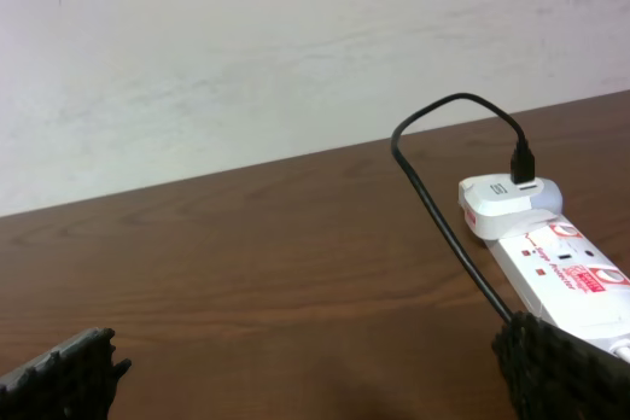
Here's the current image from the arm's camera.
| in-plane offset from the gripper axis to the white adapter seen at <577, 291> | right: 18.7 cm, down: 8.2 cm |
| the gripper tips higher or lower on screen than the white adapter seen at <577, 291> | lower |
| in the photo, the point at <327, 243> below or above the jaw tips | above |
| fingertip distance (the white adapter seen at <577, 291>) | 25.0 cm |
